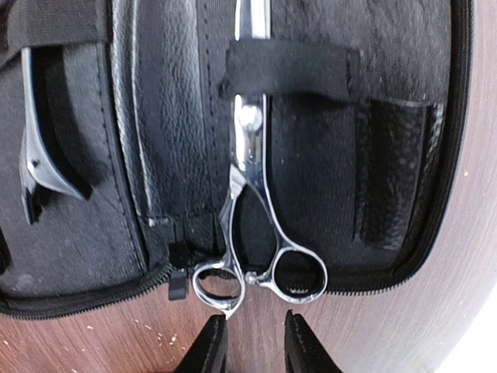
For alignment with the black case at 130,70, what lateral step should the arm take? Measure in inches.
1.6 inches to the left
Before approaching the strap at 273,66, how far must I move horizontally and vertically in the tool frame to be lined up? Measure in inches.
0.2 inches to the right / 3.5 inches up
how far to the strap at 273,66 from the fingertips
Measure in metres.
0.091 metres
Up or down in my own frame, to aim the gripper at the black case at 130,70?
up
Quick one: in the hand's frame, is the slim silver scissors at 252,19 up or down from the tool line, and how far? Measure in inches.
4.1 inches up
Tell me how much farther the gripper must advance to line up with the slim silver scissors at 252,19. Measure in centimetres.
2.1 centimetres
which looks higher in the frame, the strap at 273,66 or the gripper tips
the strap at 273,66
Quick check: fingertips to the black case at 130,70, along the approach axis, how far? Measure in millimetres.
19 millimetres
